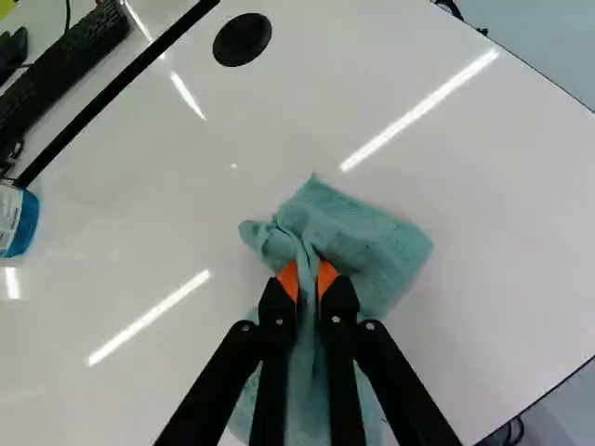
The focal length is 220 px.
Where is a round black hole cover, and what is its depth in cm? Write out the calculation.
Location: (244, 36)
Endpoints: (219, 62), (264, 17)
Apparent span = sqrt((264 - 219)^2 + (62 - 17)^2) = 64 px
Real span: about 8.9 cm
Distance from the camera = focal length * real span / apparent span = 220 * 8.9 / 64 = 30.6 cm
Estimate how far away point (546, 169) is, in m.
0.193
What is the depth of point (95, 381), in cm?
25.3
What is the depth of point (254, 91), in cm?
28.6
